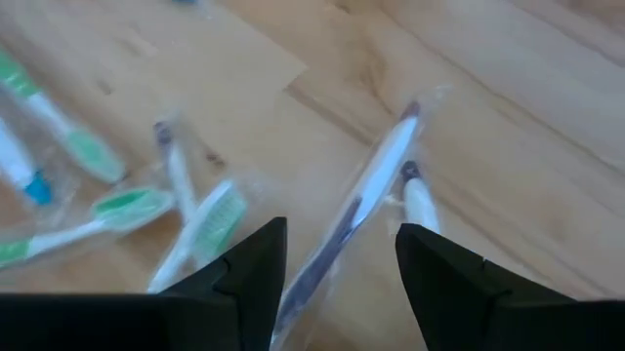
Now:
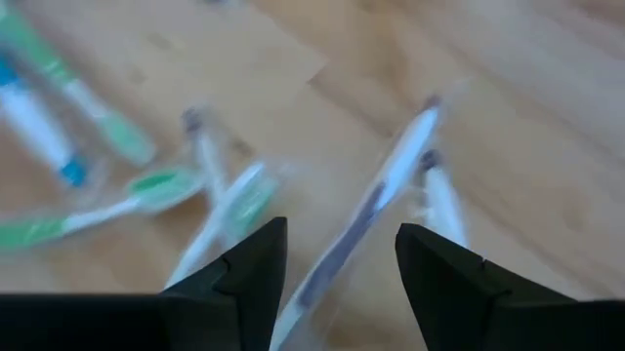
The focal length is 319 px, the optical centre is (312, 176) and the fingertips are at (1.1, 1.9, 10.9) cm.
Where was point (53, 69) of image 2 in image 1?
[13, 81]
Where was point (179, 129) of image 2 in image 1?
[150, 142]
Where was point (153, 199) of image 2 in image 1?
[121, 219]
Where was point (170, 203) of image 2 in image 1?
[139, 223]
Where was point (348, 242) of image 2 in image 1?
[324, 259]
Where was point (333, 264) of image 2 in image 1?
[310, 282]
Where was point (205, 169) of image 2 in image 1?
[177, 184]
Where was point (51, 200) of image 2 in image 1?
[14, 220]
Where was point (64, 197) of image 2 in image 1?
[28, 218]
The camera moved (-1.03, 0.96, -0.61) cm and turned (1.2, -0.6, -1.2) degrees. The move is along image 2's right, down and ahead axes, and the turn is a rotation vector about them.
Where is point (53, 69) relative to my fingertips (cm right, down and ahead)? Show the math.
Match in image 1: (13, 81)
Lens distortion: small
Corrected for the turn = (13, 81) rotated by (-1.2, 0.6, 1.2) degrees = (23, 83)
Disparity in x = 23 - 53 = -30 px
Pixels from centre = 23 - 312 = -289 px
Depth = (focal length · move right - pixels from centre · move ahead) / disparity = (319 · (-1.03) - (-289) · (-0.61)) / (-30) = (-328.57 - 176.29) / (-30) = -504.86 / (-30) = 16.8 cm
Right of the camera ≈ -13.8 cm
Down from the camera ≈ -5.7 cm
From the fingertips = (right, down, depth) - fingertips = (-13.8, -5.7, 16.8) - (1.1, 1.9, 10.9) = (-14.9, -7.6, 5.9) cm
If I closed now, would that point be between the fingertips? no
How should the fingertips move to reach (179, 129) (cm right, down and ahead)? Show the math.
Match in image 1: (150, 142)
Lens distortion: small
Corrected for the turn = (150, 142) rotated by (-1.2, 0.6, 1.2) degrees = (155, 146)
Disparity in x = 155 - 179 = -24 px
Pixels from centre = 155 - 312 = -157 px
Depth = (focal length · move right - pixels from centre · move ahead) / disparity = (319 · (-1.03) - (-157) · (-0.61)) / (-24) = (-328.57 - 95.77) / (-24) = -424.34 / (-24) = 17.7 cm
Right of the camera ≈ -7.5 cm
Down from the camera ≈ -2.7 cm
From the fingertips = (right, down, depth) - fingertips = (-7.5, -2.7, 17.7) - (1.1, 1.9, 10.9) = (-8.6, -4.6, 6.8) cm
If I closed now, would that point be between the fingertips? no
